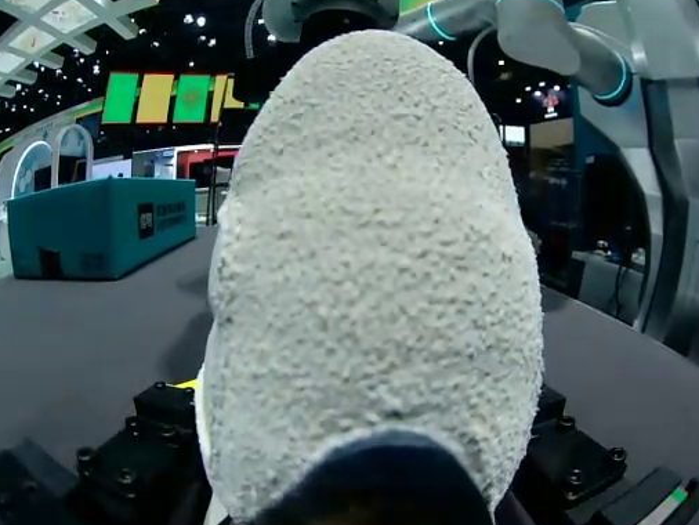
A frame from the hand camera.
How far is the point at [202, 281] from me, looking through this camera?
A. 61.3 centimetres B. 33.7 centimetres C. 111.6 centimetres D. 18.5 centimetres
B

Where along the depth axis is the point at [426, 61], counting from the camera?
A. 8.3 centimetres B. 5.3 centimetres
B

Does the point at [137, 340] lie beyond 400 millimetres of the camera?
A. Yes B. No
B

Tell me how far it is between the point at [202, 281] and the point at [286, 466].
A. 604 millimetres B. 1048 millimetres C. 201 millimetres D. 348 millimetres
D

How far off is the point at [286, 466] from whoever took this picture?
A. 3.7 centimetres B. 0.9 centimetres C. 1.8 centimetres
A

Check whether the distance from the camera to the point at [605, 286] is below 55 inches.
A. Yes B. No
A

